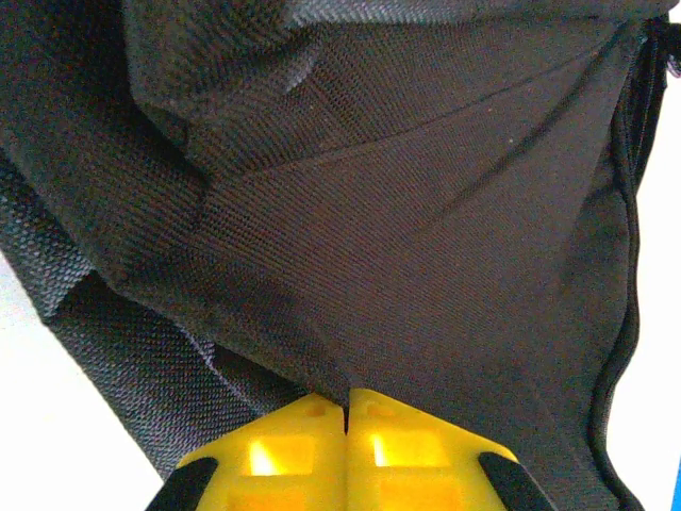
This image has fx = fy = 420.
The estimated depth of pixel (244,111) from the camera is 8.4 cm.
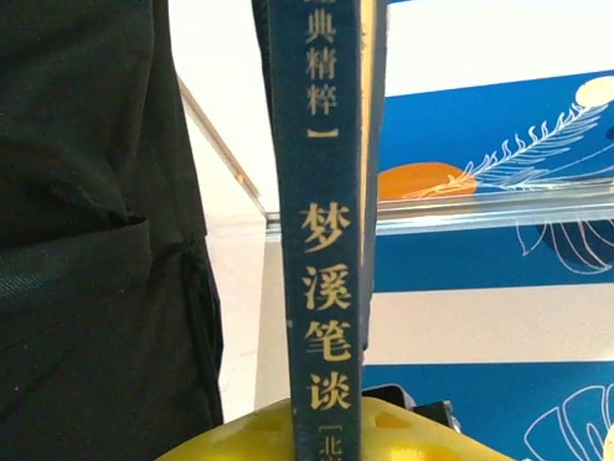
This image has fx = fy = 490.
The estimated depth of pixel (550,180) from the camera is 70.0 cm.
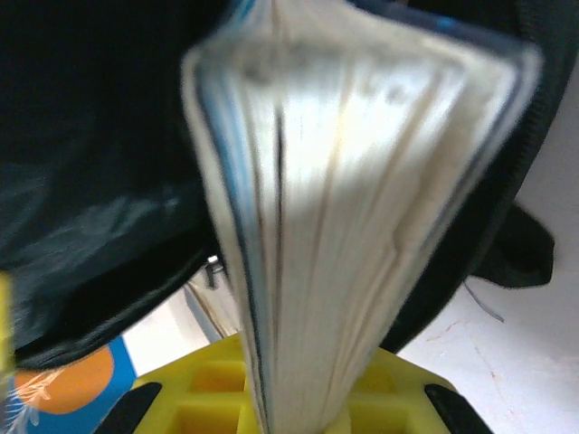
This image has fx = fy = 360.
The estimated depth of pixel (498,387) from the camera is 21.1 cm.
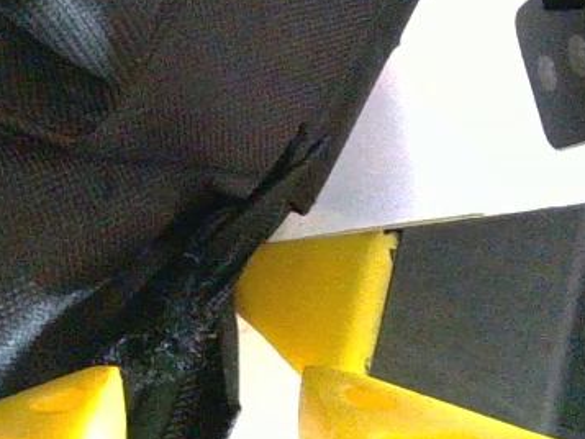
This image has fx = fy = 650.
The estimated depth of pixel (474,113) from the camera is 27.1 cm.
